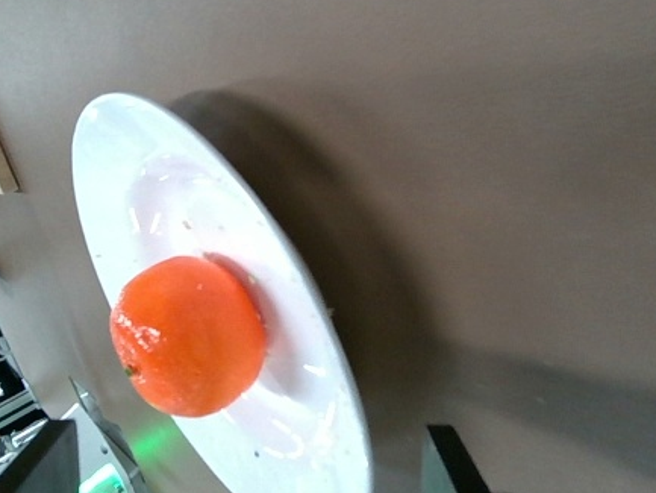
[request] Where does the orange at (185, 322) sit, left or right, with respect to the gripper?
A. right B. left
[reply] B
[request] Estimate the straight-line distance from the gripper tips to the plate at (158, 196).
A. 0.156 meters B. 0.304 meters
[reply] A
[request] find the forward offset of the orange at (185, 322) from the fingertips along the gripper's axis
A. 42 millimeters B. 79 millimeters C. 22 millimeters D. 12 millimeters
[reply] B
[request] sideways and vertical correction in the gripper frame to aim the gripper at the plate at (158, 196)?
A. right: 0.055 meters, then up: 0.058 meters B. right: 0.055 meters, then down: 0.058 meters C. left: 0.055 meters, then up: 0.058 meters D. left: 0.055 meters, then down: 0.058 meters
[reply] C
